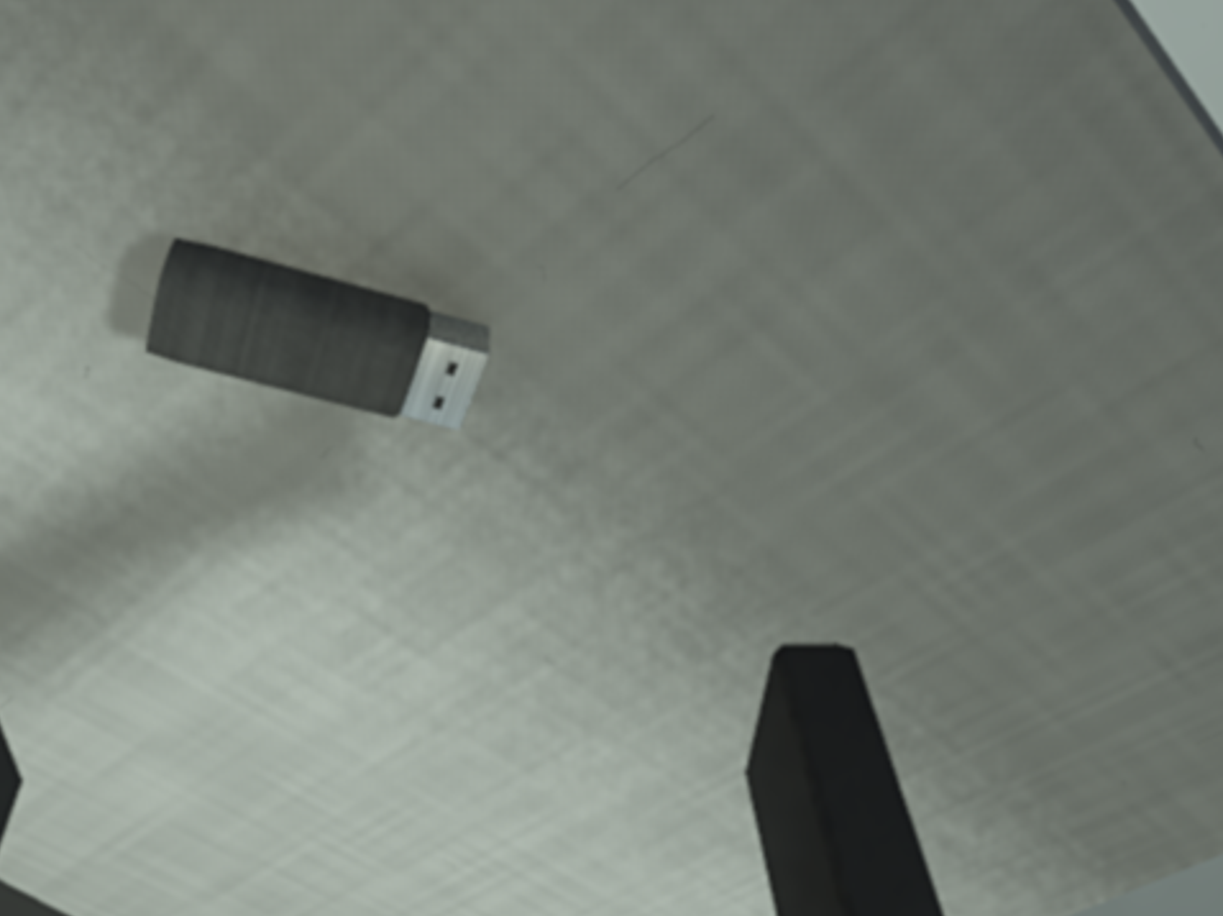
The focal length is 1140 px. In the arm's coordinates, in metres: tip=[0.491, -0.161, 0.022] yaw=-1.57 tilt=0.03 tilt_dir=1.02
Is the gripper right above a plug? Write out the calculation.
Plug: at (315, 336)
Going straight down, the gripper lands at: (420, 348)
Gap right in the picture ≈ -0.016 m
Gap up in the picture ≈ 0.002 m
Picture right, in the arm's axes = (cos(yaw), sin(yaw)) = (cos(-1.57), sin(-1.57)) = (0.001, -1.000)
Picture up, in the arm's axes = (-sin(yaw), cos(yaw)) = (1.000, 0.001)
Move = gap right * picture right + gap up * picture up = -0.016 * (0.001, -1.000) + 0.002 * (1.000, 0.001) = (0.002, 0.016) m
Goal = tip + move = (0.491, -0.161) + (0.002, 0.016) = (0.493, -0.145) m
Distance to move = sqrt(0.002^2 + 0.016^2) = 0.016 m
Lined up (within 0.02 m)? 0.016 < 0.02, so yes
